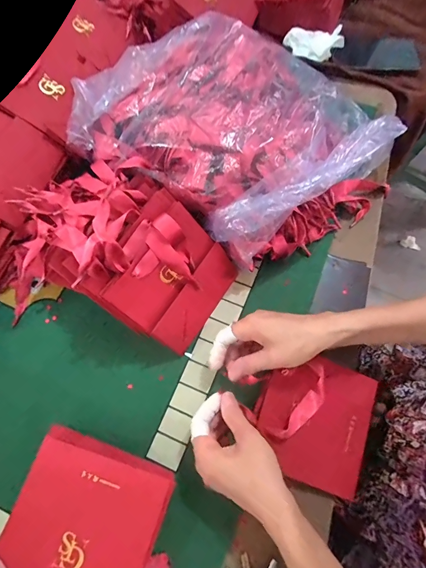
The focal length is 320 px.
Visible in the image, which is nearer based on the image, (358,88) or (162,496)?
(162,496)

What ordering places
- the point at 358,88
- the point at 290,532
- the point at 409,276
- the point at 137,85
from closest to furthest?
the point at 290,532 → the point at 137,85 → the point at 358,88 → the point at 409,276

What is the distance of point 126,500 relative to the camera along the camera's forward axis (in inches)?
13.12

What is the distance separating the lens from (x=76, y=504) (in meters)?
0.33

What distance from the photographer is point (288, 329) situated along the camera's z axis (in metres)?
0.34

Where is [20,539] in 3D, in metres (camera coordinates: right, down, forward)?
(-0.185, 0.246, 0.310)

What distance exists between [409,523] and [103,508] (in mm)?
293

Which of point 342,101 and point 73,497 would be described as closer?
point 73,497

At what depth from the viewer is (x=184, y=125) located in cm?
38.4

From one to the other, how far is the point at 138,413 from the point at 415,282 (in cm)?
87.1

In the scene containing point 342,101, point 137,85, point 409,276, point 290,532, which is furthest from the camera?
point 409,276

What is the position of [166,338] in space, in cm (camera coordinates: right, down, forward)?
(-5.8, 6.7, 39.8)

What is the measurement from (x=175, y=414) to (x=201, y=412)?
2.43 inches

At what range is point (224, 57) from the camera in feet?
1.40

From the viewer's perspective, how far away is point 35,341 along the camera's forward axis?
1.429 ft

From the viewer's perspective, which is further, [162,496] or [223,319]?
[223,319]

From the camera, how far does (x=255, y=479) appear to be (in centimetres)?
30.2

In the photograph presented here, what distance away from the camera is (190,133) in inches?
15.14

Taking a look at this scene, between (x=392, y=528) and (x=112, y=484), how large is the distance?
28.5cm

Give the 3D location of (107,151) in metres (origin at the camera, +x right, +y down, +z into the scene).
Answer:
(-0.148, -0.186, 0.451)

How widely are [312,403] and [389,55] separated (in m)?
0.74

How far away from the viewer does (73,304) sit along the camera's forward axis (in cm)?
44.5

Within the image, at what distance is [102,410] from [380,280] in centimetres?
84.7
